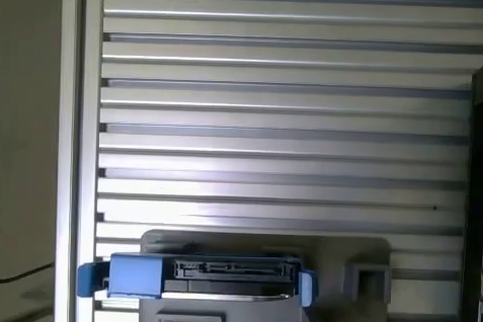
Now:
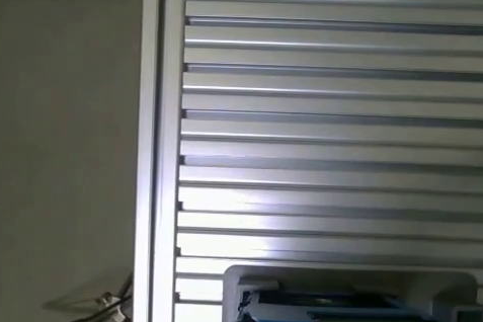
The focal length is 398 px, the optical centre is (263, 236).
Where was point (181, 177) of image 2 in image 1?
[102, 144]
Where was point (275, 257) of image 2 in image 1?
[193, 222]
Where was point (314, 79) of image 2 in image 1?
[230, 48]
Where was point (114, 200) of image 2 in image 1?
hidden
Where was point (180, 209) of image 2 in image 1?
[101, 175]
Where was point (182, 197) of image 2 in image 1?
[103, 164]
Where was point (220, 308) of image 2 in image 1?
hidden
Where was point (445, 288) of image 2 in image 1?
[357, 252]
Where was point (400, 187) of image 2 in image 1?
[314, 153]
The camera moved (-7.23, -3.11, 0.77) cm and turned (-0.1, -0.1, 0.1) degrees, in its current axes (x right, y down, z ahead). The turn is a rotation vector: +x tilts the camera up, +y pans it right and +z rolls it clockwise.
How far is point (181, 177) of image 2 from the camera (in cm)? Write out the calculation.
In image 1: (102, 144)
Lens distortion: small
Without the rotation = (102, 144) rotated by (0.1, 0.1, -0.1) degrees = (103, 144)
Disparity in x = 103 - 181 = -78 px
Pixels from centre = 103 - 263 = -160 px
Depth = (focal length · move right - pixels from centre · move ahead) / disparity = (398 · (-7.23) - (-160) · 0.77) / (-78) = (-2877.54 - (-123.2)) / (-78) = -2754.34 / (-78) = 35.3 cm
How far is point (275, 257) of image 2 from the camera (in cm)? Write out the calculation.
In image 1: (193, 222)
Lens distortion: small
Without the rotation = (193, 222) rotated by (0.1, 0.1, -0.1) degrees = (194, 221)
Disparity in x = 194 - 275 = -81 px
Pixels from centre = 194 - 263 = -69 px
Depth = (focal length · move right - pixels from centre · move ahead) / disparity = (398 · (-7.23) - (-69) · 0.77) / (-81) = (-2877.54 - (-53.13)) / (-81) = -2824.41 / (-81) = 34.9 cm
